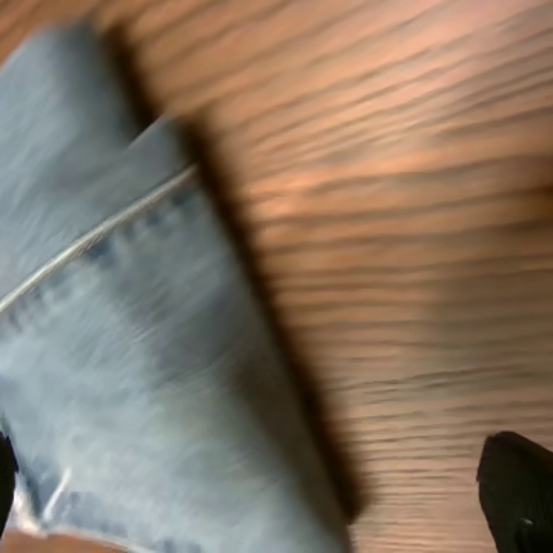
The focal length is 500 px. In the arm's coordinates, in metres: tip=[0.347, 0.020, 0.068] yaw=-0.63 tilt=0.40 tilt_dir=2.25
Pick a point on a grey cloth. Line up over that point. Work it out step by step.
Grey cloth: at (2, 332)
Going straight down, the gripper lands at: (338, 308)
Offset right in the image ≈ -0.135 m
Offset up in the image ≈ -0.025 m
Image right, in the arm's axes = (cos(yaw), sin(yaw)) = (cos(-0.63), sin(-0.63)) = (0.808, -0.589)
Image up, in the arm's axes = (-sin(yaw), cos(yaw)) = (0.589, 0.808)
Move = offset right · image right + offset up · image up = -0.135 · (0.808, -0.589) + (-0.025) · (0.589, 0.808) = (-0.124, 0.059) m
New position = tip + move = (0.347, 0.020) + (-0.124, 0.059) = (0.223, 0.079) m
Distance to move = √((-0.124)² + 0.059²) = 0.137 m
Lined up before moving (within 0.02 m)? 0.137 ≥ 0.02, so no
